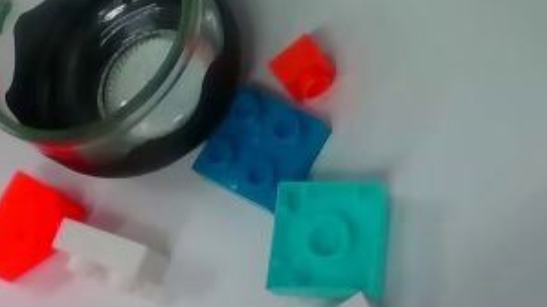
(1) gripper aperture needed for the teal block near (329, 239)? Round it.
Solution: Looks like 0.03 m.
(2) gripper aperture needed for the blue block near (261, 144)? Round it.
Solution: Looks like 0.03 m.
(3) Give me the direct distance from the blue block near (261, 144) to the red block near (22, 223). Round it.
Solution: That's roughly 0.08 m.
